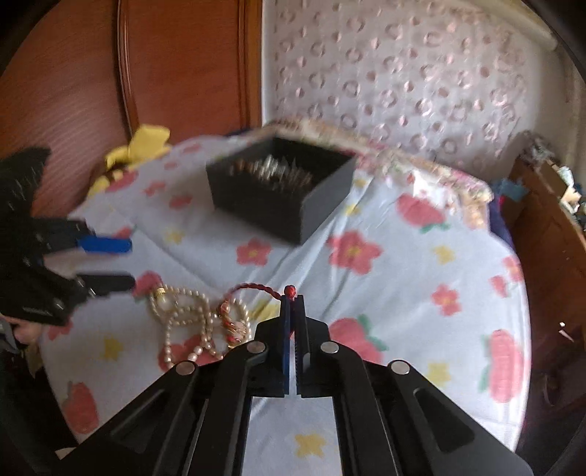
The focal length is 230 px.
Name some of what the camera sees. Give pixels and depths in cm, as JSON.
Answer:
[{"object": "headboard", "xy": [183, 73], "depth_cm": 69.8}, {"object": "pearls", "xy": [183, 319], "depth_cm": 16.0}]

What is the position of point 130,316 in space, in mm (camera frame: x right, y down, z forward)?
(-143, 62, 157)

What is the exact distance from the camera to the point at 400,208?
275 millimetres

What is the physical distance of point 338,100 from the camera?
1.68 metres

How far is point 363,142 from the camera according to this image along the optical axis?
1.18m

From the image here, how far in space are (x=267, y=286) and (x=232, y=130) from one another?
1257 millimetres

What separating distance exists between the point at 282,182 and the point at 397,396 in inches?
9.69

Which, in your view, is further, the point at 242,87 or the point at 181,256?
the point at 242,87

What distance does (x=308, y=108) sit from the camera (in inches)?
73.43

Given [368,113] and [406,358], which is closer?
[406,358]

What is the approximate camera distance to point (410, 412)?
0.04 metres

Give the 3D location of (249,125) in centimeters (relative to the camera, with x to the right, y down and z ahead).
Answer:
(-26.9, -78.3, 127.9)

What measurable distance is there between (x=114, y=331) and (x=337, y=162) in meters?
0.30

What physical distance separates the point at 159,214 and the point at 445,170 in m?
1.32

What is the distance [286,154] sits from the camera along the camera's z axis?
300 mm

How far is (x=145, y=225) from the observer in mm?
241

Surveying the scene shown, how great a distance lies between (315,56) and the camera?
57.52 inches

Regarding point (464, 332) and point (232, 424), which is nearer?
point (232, 424)
